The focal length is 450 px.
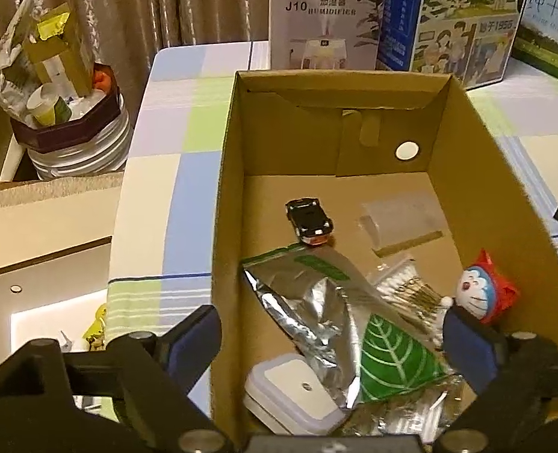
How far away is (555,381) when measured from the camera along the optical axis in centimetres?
7.6

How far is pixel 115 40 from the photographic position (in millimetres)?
1486

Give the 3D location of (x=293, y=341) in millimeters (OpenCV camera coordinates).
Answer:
(10, 87, 331)

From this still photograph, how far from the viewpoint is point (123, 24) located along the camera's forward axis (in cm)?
145.1

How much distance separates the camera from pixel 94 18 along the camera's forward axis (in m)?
1.397

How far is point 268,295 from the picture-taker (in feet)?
1.200

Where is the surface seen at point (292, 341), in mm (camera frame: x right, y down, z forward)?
(9, 88, 335)

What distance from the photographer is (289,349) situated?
35.2 centimetres

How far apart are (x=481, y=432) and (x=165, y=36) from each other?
5.374 feet

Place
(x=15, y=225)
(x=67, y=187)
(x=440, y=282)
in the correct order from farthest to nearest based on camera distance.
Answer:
(x=67, y=187) → (x=15, y=225) → (x=440, y=282)

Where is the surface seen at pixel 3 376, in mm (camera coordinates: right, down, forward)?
(-58, 32, 77)

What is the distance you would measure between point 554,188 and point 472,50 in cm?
22.7

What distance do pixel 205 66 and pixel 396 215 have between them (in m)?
0.393

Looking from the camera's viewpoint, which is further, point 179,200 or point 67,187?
point 67,187

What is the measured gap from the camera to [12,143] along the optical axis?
1.072m

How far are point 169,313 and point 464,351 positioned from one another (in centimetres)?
30.5

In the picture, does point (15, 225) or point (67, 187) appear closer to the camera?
point (15, 225)

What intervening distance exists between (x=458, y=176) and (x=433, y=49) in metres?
0.219

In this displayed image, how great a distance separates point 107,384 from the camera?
0.091m

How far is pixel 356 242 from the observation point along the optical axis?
426 millimetres

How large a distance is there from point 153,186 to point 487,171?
34.1cm

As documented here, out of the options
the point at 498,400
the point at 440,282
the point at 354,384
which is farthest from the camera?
the point at 440,282
